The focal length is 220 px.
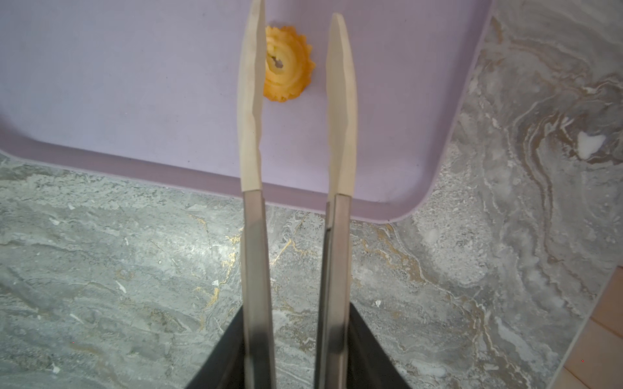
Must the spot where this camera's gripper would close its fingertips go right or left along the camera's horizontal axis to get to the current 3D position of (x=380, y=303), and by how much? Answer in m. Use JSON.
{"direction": "right", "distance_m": 0.067}

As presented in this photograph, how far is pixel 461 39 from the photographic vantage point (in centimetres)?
13.6

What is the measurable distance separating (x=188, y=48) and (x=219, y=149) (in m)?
0.06

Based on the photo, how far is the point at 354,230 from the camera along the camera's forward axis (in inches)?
6.85

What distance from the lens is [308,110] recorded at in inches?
5.80

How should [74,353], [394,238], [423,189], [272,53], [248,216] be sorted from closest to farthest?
[248,216] → [272,53] → [423,189] → [394,238] → [74,353]

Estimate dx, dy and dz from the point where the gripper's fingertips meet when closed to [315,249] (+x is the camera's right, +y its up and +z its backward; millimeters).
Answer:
(8, 7, -83)

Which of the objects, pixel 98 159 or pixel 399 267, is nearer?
pixel 98 159

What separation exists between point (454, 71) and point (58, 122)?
26.5 centimetres

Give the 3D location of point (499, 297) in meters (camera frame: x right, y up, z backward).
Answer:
(0.180, -0.088, -0.195)

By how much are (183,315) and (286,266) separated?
0.332 ft

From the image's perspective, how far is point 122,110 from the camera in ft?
0.48

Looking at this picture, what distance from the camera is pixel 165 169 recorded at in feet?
0.51

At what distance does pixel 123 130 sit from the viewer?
0.489 ft

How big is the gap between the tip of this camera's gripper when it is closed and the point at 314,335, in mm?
128

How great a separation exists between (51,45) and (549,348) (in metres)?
0.47

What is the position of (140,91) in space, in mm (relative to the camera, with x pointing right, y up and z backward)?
(-104, 62, -143)

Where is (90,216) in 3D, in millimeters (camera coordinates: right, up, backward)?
(-160, -17, -166)

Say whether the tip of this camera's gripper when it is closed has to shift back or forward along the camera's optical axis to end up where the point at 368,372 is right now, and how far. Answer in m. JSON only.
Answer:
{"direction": "back", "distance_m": 0.032}

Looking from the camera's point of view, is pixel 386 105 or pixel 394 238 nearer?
pixel 386 105

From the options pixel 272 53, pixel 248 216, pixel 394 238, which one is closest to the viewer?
pixel 248 216

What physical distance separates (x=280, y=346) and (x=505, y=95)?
258mm

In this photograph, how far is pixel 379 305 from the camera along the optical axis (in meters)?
0.19

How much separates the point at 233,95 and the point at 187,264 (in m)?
0.13

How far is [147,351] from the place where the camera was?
20.0 centimetres

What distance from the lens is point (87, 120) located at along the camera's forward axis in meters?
0.15
